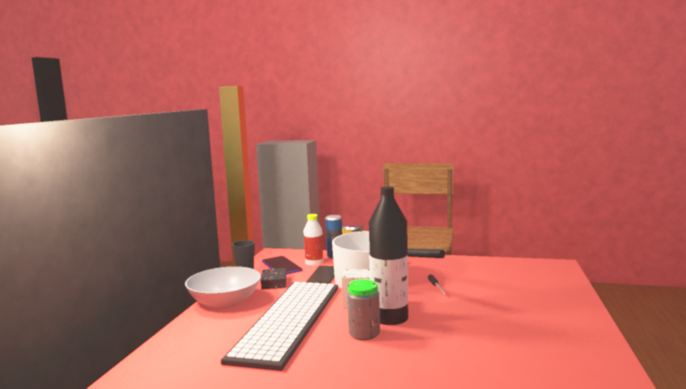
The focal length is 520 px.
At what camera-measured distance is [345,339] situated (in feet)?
3.72

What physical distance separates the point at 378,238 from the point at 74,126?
72.9 centimetres

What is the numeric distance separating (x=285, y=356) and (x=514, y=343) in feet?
1.56

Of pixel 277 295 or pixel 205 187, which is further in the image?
pixel 205 187

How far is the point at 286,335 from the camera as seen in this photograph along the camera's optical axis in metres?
1.12

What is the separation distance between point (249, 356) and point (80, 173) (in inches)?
22.85

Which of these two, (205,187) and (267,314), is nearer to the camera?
(267,314)

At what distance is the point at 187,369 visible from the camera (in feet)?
3.39

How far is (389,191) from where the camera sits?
1.16m

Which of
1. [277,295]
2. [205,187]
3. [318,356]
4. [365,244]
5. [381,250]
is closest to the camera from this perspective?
[318,356]

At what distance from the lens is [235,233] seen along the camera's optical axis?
2.73m

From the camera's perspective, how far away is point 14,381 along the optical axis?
103.3cm

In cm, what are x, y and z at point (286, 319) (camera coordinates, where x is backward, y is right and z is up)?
(-120.2, -12.9, -28.7)

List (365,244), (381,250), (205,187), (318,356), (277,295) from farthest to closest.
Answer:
(205,187) > (365,244) > (277,295) > (381,250) > (318,356)

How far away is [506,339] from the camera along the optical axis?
3.638ft

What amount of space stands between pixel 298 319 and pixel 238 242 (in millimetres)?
417

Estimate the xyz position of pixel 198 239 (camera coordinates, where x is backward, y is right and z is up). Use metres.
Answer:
(-1.734, -0.479, -0.149)

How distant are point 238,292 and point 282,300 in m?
0.11

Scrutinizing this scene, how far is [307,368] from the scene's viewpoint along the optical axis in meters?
1.02

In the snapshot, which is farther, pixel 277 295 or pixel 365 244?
pixel 365 244

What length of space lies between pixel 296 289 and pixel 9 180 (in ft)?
2.29

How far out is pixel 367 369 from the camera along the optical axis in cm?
100.9

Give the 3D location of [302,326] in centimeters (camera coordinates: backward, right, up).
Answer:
(-116.5, -9.1, -29.3)
